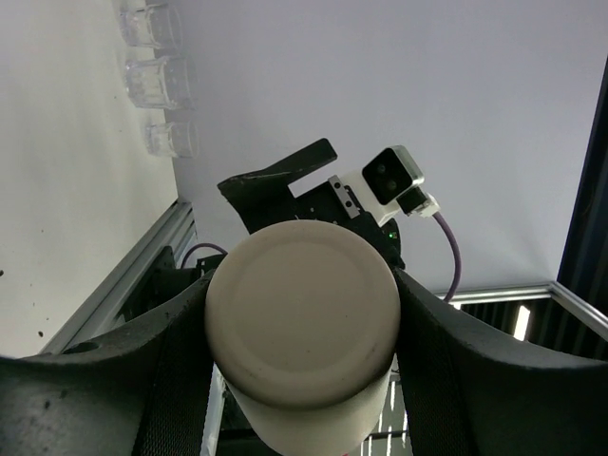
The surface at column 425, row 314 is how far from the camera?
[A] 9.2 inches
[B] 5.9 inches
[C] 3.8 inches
[C]
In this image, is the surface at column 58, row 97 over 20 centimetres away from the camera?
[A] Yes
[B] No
[A]
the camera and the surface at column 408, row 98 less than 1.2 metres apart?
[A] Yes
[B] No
[A]
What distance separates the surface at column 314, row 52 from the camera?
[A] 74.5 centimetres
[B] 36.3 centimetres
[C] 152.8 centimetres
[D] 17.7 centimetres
[A]
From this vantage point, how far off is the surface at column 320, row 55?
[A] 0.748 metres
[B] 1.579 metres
[A]
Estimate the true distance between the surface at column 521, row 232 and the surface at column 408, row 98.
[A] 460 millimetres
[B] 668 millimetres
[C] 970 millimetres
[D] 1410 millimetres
[A]
